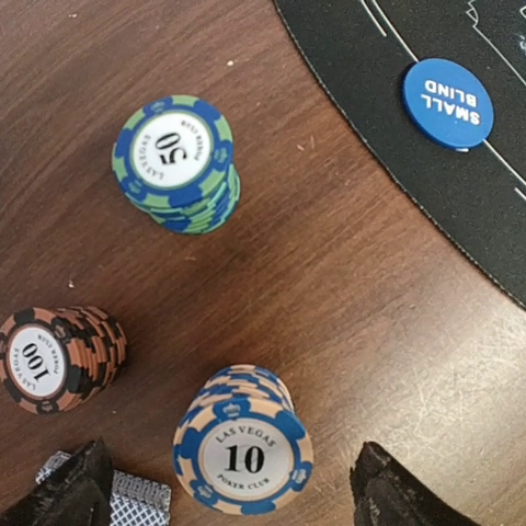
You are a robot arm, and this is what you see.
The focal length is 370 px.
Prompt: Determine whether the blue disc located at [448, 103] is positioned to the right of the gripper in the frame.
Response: yes

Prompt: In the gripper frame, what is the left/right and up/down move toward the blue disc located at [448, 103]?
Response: right by 10.1 centimetres / up by 10.2 centimetres

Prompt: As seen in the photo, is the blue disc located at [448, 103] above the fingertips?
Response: yes

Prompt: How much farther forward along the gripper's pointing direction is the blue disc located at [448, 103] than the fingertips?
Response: ~9.7 centimetres

